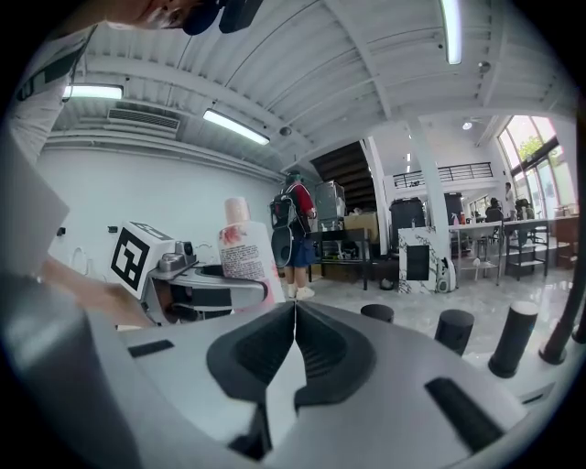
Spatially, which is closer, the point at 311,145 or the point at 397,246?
the point at 397,246

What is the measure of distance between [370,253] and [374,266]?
234mm

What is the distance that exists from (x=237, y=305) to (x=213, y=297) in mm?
26

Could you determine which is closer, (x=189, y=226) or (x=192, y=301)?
(x=192, y=301)

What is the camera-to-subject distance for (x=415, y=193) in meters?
5.64

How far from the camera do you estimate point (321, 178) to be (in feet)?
12.27

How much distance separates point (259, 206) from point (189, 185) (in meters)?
1.85

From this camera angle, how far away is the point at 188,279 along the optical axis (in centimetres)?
11.8

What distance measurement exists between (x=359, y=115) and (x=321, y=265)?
3.04 meters

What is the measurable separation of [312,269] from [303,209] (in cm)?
167.6

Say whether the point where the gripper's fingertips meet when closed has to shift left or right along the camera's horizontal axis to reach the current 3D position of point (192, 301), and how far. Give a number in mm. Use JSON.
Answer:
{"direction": "left", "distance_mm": 99}

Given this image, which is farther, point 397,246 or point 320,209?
point 320,209

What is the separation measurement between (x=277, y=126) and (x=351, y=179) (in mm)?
2271

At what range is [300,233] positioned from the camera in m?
1.74

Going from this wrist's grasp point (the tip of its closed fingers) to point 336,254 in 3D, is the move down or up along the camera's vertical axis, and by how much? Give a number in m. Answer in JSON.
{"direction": "down", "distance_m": 0.330}

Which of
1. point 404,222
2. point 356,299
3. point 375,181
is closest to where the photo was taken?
point 356,299

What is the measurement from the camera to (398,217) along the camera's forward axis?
210.2cm

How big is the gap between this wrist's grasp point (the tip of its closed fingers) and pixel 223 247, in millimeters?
100

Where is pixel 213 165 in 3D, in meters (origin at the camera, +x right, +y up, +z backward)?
(-1.847, 1.572, -2.673)

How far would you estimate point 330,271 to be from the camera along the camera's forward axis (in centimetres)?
265.7

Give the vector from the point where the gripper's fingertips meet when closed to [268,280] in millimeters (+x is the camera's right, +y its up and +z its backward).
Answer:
(-25, -2, -52)

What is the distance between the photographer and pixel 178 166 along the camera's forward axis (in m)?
2.23

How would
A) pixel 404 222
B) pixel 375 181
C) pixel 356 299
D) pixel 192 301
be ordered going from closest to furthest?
pixel 192 301 → pixel 356 299 → pixel 404 222 → pixel 375 181

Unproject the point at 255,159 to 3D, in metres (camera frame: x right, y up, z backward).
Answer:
(-1.071, 2.024, -3.395)

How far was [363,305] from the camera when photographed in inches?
54.43

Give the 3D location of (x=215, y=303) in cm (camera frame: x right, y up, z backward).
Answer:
(-8.2, -7.0, -12.2)

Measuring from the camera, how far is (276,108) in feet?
6.11
